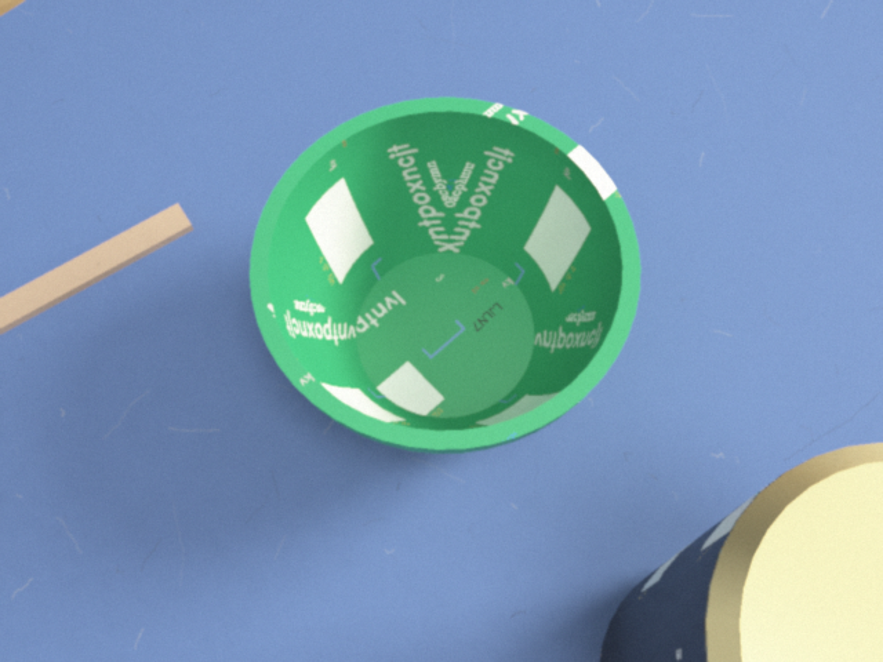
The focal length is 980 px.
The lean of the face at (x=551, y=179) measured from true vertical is 15°.
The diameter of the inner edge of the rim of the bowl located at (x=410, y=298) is 9.0 centimeters.
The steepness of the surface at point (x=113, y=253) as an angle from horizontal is 0°.
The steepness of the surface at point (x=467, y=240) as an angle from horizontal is 61°.
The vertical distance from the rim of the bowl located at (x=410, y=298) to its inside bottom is 4.9 centimeters.
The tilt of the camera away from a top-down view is 22°.
